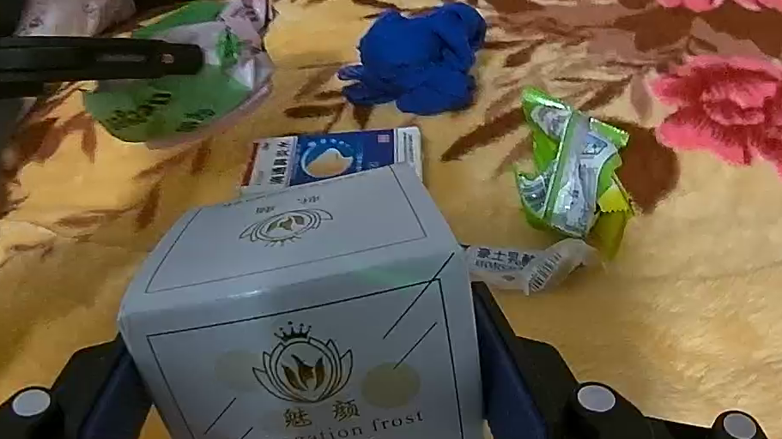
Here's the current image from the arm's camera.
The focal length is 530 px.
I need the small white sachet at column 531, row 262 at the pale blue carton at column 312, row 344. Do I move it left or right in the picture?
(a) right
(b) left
b
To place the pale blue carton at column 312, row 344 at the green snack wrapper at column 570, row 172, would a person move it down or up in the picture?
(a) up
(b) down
a
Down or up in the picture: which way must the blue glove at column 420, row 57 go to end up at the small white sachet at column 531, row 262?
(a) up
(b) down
b
